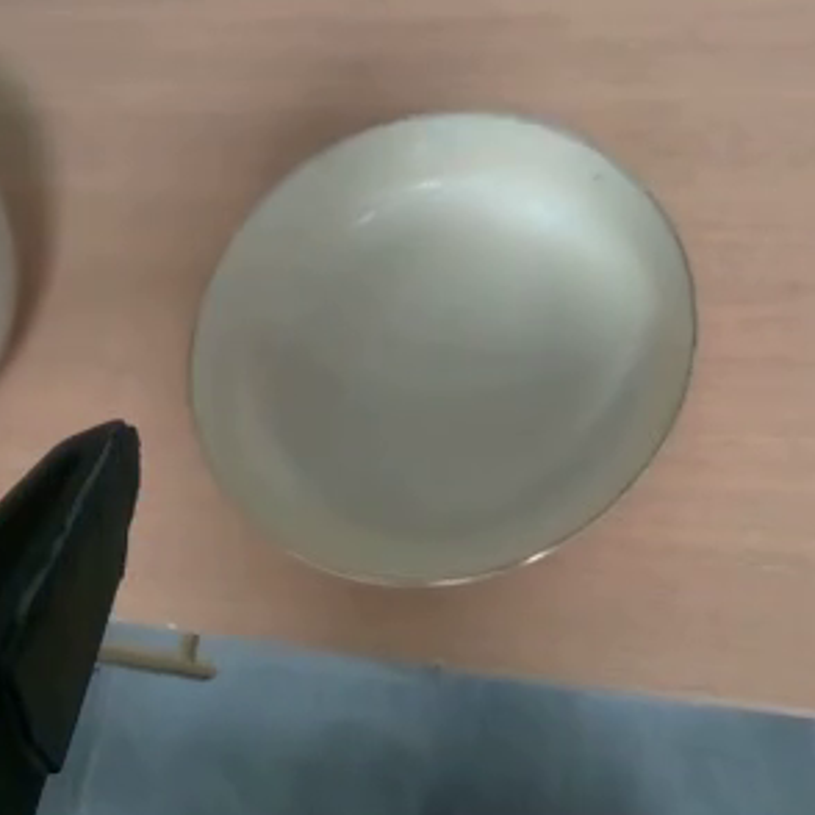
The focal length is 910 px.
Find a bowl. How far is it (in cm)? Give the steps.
Position in the image: (447, 328)
Endpoints: (260, 529), (619, 170)
Span in pixels = √((619 - 260)² + (529 - 170)²) = 508 px
Actual span ≈ 14.4 cm
Depth = focal length · actual span / span in pixels = 910 · 14.4 / 508 = 25.8 cm
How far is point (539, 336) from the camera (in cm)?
24.8
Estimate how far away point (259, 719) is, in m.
1.047
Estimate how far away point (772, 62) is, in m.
0.267
